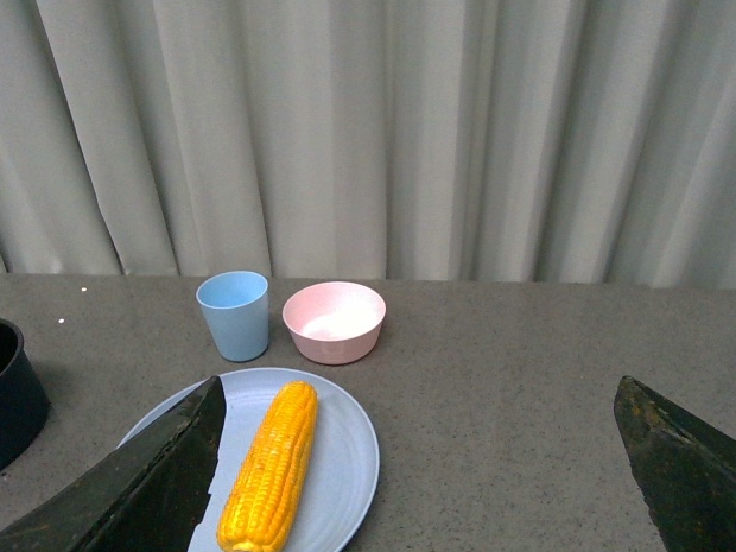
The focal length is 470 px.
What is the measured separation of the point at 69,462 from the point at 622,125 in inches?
27.97

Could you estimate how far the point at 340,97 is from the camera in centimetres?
57.6

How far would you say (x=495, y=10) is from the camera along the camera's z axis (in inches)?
21.72

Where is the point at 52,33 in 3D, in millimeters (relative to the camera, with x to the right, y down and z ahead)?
(-355, -273, 535)

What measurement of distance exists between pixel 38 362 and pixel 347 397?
0.377m

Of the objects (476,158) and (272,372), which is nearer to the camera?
(272,372)

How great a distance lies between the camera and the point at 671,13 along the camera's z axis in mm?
527

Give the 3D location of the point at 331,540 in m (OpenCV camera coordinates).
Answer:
(-0.026, 0.193, 0.339)

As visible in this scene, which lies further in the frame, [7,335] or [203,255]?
[203,255]

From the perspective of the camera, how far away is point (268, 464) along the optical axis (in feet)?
1.177

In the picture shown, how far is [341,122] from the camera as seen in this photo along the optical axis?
591 millimetres

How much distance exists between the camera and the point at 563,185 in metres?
0.661

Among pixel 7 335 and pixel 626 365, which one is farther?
pixel 626 365

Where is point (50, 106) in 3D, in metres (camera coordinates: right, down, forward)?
(-0.398, -0.213, 0.593)

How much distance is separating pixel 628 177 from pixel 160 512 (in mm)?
689

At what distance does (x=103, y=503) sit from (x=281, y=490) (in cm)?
30.7

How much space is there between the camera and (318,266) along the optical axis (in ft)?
2.310

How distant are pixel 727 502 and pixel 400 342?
501 millimetres

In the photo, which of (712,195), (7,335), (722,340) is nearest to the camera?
(7,335)

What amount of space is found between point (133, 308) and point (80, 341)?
81mm

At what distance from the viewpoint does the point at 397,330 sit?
0.589 metres

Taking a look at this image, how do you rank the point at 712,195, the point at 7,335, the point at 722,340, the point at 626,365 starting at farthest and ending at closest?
the point at 712,195
the point at 722,340
the point at 626,365
the point at 7,335

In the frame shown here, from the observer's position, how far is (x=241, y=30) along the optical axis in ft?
1.842
